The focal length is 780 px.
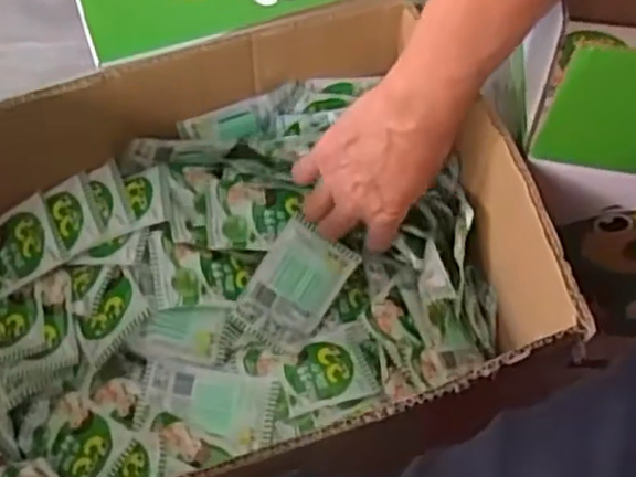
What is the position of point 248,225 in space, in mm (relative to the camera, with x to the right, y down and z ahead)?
(-57, -10, 634)

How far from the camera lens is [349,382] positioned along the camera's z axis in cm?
60.1

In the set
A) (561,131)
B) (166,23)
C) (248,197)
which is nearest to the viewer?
(561,131)

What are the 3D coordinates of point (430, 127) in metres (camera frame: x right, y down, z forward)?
(0.074, -0.074, 0.531)

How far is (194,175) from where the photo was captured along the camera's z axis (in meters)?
0.662

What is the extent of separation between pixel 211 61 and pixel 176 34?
3.2 centimetres

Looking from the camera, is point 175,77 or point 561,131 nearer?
point 561,131

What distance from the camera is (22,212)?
63.2 centimetres

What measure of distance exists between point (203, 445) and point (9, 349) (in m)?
0.180

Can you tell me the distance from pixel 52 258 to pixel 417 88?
0.317 metres

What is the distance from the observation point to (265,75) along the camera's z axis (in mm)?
628

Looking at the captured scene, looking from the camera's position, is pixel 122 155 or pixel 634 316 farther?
pixel 634 316

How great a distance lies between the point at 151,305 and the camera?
589mm

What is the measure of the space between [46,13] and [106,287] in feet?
2.299

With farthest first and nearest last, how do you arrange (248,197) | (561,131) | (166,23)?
(248,197)
(166,23)
(561,131)

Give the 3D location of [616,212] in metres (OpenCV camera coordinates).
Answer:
(0.216, -0.018, 0.580)

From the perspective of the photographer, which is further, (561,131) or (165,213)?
(165,213)

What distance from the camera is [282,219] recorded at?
647mm

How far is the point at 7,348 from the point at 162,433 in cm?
15.1

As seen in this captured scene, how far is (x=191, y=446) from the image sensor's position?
56.3 centimetres

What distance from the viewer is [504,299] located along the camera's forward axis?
0.618 metres

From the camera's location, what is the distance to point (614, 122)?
19.46 inches
